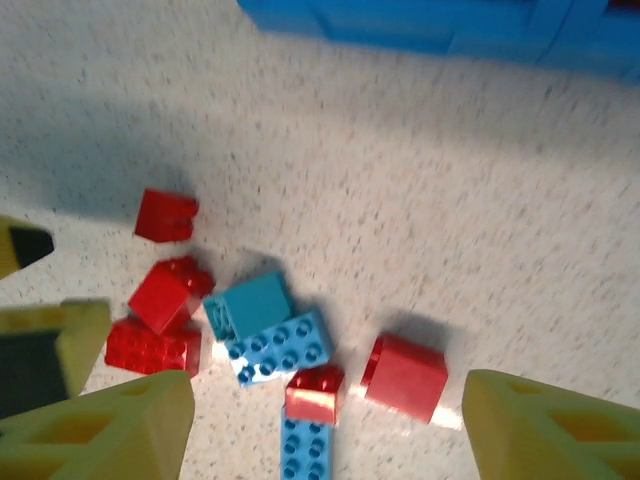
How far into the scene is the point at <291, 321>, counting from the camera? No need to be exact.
24 cm.

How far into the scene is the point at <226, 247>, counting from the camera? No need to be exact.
27 cm.

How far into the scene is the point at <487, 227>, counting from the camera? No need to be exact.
23 cm.

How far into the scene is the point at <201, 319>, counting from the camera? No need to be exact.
28 cm.

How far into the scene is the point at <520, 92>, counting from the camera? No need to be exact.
22 cm.

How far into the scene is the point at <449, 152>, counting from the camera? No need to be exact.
23 cm.

